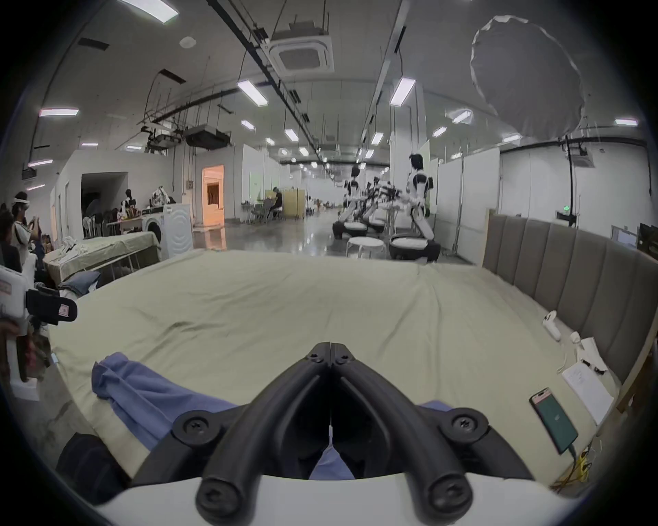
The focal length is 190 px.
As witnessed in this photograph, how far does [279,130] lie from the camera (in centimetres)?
712.9

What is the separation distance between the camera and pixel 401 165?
542.8cm

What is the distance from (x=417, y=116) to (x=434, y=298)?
22.670ft

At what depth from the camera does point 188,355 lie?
0.316m

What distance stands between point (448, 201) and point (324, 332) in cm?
399.9

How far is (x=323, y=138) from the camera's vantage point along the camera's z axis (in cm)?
771.9

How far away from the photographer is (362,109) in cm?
626.6

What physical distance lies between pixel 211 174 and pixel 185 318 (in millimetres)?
8523

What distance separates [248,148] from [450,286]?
831.7 centimetres

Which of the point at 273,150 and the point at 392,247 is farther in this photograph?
the point at 273,150

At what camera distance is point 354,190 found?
3.784 m

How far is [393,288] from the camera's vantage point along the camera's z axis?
70.7 centimetres

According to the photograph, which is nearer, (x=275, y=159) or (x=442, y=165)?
(x=442, y=165)

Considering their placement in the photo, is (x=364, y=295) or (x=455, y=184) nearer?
(x=364, y=295)

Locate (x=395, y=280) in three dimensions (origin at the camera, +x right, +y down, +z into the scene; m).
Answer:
(0.281, 0.074, 0.787)

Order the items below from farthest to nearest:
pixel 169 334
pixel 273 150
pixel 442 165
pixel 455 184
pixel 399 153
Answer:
pixel 273 150, pixel 399 153, pixel 442 165, pixel 455 184, pixel 169 334

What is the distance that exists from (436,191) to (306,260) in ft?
13.518

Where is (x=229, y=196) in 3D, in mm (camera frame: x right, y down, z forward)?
(-3929, -2625, 6752)

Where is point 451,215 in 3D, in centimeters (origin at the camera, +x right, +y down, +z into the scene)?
(235.4, -91.4, 320.9)

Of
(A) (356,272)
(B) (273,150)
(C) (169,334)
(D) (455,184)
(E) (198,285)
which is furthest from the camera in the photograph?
(B) (273,150)

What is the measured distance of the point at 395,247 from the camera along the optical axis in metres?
2.547

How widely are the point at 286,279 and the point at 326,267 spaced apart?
0.242m

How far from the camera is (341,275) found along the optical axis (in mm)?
830
